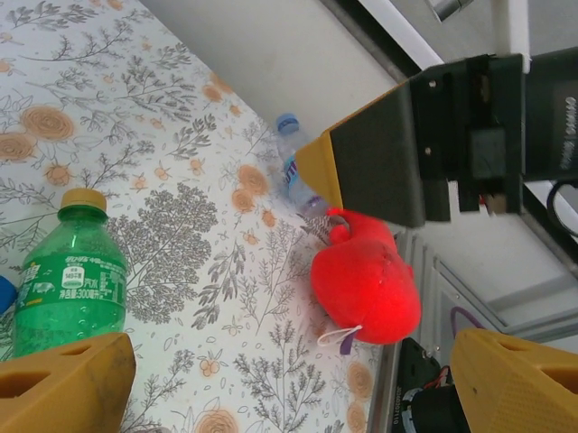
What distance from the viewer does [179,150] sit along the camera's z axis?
39.8cm

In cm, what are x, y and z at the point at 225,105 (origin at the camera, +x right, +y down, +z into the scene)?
(-8.3, -15.4, 49.3)

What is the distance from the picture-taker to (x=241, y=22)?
585 mm

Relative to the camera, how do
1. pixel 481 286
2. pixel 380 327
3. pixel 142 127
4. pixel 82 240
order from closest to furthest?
pixel 82 240 → pixel 380 327 → pixel 142 127 → pixel 481 286

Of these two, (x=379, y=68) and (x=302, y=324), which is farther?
(x=379, y=68)

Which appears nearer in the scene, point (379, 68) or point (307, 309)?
point (307, 309)

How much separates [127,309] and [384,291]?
23.3 cm

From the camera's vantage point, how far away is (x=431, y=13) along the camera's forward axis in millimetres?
483

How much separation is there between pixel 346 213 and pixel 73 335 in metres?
0.35

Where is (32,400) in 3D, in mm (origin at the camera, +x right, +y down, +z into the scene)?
(-44, 32, 61)

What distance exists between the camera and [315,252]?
455 mm

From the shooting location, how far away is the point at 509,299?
0.73m

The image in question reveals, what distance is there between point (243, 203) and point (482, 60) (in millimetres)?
311

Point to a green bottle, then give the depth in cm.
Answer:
(68, 284), 20.6 cm

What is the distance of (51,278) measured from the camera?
0.20 metres

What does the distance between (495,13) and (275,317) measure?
12.00 inches

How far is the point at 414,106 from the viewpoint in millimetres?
141

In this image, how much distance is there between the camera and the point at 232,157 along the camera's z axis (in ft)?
1.47
